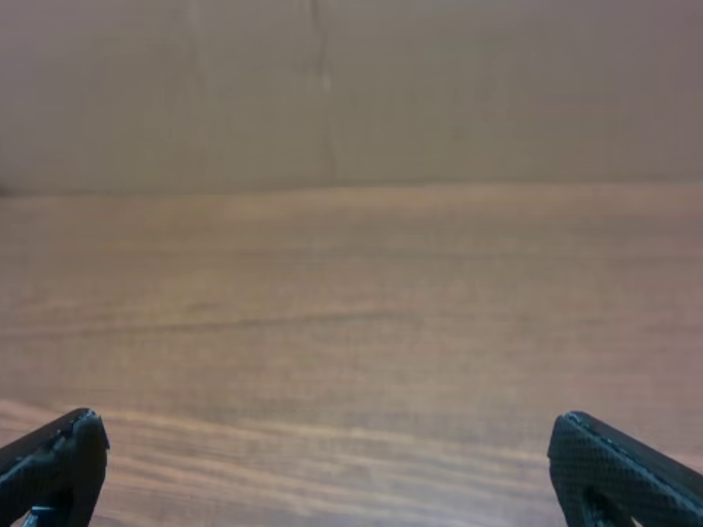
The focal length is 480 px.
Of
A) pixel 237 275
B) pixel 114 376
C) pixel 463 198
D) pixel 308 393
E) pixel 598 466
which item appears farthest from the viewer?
pixel 463 198

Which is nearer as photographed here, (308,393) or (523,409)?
(523,409)

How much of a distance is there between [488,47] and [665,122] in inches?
8.15

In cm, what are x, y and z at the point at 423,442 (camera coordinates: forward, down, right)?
(28.0, 10.5, 4.2)

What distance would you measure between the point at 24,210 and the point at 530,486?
0.721 meters

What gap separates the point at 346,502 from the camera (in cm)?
25.3

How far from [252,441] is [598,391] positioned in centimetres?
21.7

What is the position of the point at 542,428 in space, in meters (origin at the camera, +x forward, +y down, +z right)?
(0.284, 0.097, 0.112)

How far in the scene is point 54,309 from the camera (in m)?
0.431

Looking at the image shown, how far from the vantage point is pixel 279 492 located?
0.260m

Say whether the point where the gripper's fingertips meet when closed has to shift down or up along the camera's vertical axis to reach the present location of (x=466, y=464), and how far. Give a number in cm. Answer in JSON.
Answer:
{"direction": "down", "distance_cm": 7.7}

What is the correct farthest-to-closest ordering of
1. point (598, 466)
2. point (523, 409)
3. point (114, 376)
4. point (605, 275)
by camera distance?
point (605, 275) > point (114, 376) > point (523, 409) > point (598, 466)

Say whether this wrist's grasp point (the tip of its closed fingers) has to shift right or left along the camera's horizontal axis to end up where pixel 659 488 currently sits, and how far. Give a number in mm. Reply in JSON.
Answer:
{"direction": "right", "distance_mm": 48}

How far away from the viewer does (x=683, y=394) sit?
0.971 ft

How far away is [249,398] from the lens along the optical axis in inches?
12.61

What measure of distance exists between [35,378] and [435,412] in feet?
0.987

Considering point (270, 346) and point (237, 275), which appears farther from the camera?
point (237, 275)

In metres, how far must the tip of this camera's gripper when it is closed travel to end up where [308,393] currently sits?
0.233

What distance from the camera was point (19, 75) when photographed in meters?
0.601

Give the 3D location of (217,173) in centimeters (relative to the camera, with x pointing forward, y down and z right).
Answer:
(63.5, -12.2, -18.2)

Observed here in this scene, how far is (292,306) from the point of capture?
40.5cm

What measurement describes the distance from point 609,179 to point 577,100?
103 millimetres

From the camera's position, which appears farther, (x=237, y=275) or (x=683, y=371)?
(x=237, y=275)

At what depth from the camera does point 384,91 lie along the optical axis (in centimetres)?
54.7

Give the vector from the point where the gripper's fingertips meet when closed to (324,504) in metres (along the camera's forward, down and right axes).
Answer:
(0.158, 0.094, -0.010)

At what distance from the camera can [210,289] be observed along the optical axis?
0.438 meters

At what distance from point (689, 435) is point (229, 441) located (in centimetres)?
26.5
